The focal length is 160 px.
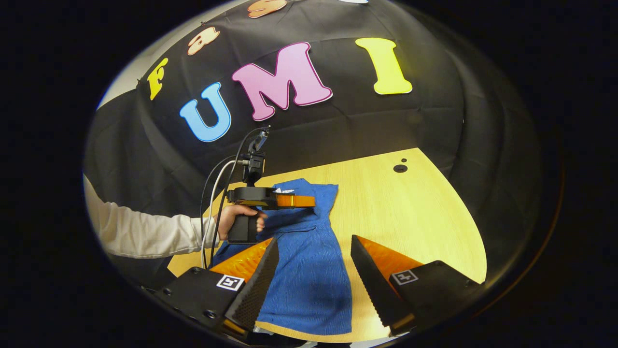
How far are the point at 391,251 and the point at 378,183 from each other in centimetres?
41.7

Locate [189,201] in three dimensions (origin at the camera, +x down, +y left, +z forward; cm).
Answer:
(19.2, 84.9, 83.6)

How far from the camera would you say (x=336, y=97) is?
0.49 metres

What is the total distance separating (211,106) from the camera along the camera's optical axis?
1.830ft

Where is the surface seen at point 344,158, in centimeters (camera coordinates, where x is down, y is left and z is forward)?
(-9.8, -15.7, 68.3)

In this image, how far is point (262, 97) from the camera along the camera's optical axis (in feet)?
1.73

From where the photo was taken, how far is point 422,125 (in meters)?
0.49

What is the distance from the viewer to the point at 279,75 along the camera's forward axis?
455mm

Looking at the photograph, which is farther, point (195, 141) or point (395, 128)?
point (195, 141)

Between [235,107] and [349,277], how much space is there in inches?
31.06

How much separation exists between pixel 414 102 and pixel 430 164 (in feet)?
0.93

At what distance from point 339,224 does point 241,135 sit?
2.017 ft

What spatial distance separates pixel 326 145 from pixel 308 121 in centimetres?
14.1

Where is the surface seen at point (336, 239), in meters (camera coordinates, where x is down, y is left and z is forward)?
(0.164, -0.062, 0.333)

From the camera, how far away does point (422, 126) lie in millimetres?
494

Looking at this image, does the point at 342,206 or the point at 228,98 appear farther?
the point at 228,98

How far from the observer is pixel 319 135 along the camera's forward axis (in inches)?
24.45

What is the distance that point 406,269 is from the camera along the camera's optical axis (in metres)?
0.07

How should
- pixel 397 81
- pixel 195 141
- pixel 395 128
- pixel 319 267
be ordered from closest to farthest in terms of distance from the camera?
pixel 319 267, pixel 397 81, pixel 395 128, pixel 195 141

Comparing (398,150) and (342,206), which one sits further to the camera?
(398,150)

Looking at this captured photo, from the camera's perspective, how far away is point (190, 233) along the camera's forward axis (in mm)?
242

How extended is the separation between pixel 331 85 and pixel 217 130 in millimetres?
585

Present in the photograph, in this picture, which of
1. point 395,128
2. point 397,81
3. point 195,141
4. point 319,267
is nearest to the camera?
point 319,267
